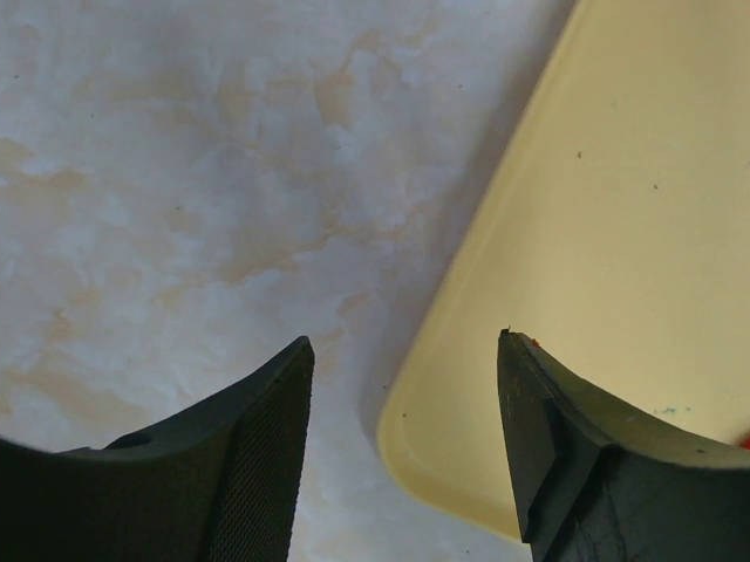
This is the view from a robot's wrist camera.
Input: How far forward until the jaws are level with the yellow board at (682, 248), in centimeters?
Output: 4 cm
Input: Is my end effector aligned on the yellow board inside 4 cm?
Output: Nope
